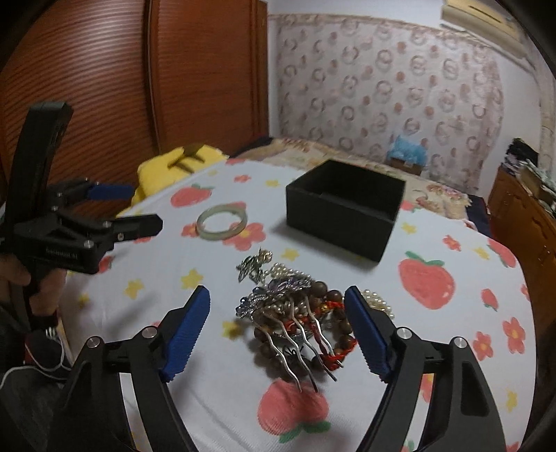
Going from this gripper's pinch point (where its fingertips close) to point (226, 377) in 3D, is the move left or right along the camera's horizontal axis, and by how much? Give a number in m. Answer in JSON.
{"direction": "left", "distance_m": 0.040}

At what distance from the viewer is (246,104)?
3.716ft

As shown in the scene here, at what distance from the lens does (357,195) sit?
313mm

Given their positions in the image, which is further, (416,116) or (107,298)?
(416,116)

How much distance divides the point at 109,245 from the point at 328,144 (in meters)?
2.247

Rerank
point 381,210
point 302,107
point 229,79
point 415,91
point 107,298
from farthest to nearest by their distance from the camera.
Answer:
point 302,107, point 415,91, point 229,79, point 381,210, point 107,298

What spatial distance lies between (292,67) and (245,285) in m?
2.329

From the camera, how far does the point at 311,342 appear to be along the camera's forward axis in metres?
0.156

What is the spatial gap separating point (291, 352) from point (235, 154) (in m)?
1.178

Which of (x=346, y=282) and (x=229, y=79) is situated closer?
(x=346, y=282)

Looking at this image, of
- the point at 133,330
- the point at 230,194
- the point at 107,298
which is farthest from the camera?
the point at 230,194

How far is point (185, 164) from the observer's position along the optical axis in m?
0.670

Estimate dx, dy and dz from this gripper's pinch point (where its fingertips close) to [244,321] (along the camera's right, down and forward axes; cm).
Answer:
(-3.0, 3.8, 4.4)

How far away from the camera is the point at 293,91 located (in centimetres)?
188.0

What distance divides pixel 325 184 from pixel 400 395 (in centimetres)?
32.2

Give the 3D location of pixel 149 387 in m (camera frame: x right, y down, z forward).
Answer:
(-0.038, 0.046, 0.043)

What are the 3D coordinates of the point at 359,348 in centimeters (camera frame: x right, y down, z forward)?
(6.7, 9.3, 14.7)

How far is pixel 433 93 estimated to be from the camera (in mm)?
1178

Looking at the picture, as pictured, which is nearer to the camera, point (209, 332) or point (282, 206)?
point (209, 332)

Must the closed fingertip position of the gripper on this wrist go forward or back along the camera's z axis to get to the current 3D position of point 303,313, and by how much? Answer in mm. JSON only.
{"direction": "forward", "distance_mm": 25}

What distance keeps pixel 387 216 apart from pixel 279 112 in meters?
2.258

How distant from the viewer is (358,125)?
5.777 ft

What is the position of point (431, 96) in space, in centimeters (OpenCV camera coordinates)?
(135.6, -121.0, 121.0)

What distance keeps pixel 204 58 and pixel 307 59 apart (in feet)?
4.547

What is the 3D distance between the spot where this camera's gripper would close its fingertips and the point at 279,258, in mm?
103

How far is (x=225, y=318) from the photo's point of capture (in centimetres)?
17.5

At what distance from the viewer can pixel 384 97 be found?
1469 mm
